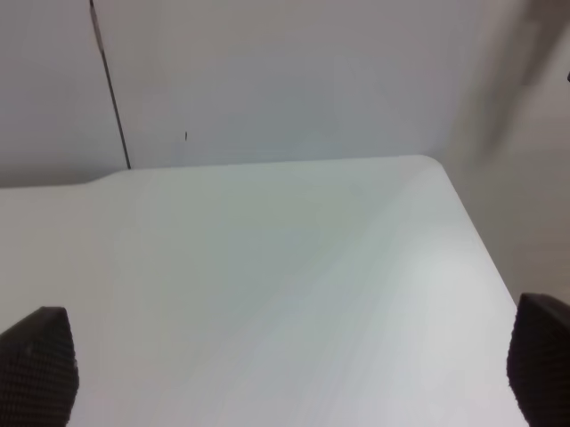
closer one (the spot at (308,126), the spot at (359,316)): the spot at (359,316)
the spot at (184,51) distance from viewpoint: 0.585 m
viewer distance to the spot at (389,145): 0.694 m
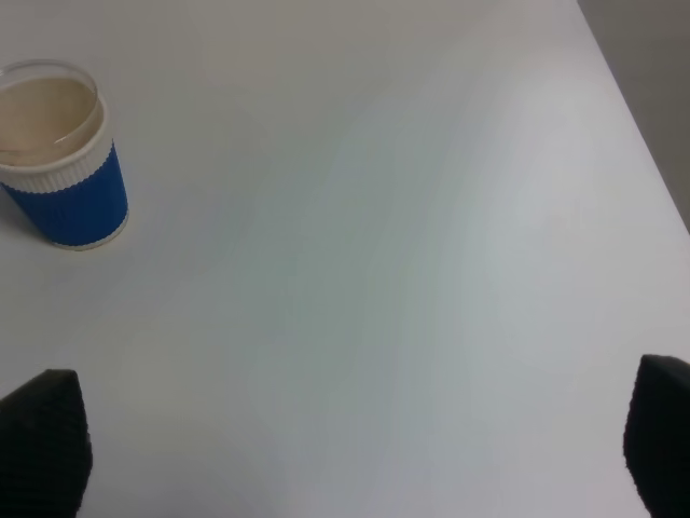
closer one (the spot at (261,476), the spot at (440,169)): the spot at (261,476)
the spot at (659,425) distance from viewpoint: 0.111 m
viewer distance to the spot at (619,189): 0.460 m
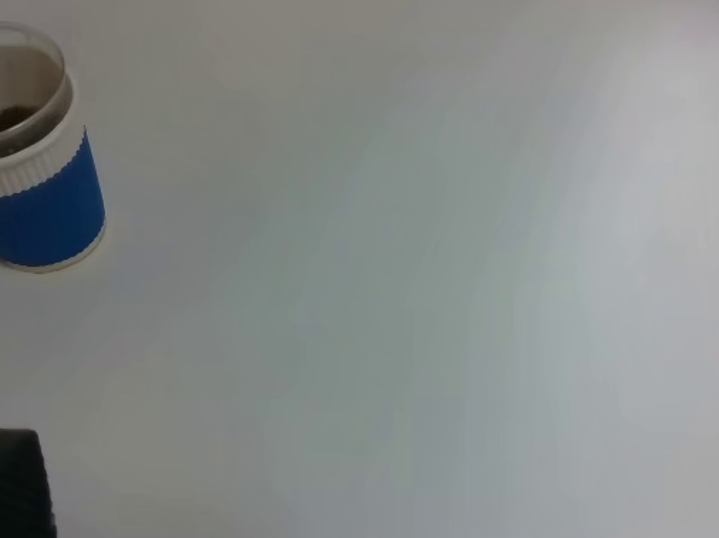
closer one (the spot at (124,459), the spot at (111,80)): the spot at (124,459)
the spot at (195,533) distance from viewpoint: 0.338 m
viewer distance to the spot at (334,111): 0.496 m
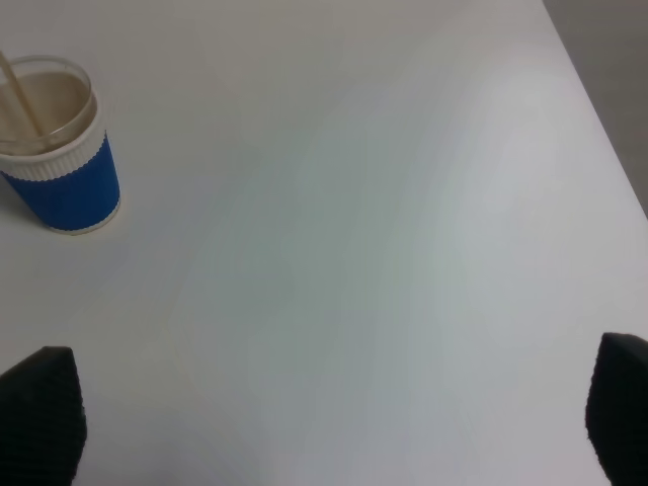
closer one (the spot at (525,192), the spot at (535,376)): the spot at (535,376)
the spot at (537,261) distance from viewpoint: 0.410 m
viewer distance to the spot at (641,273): 0.405 m
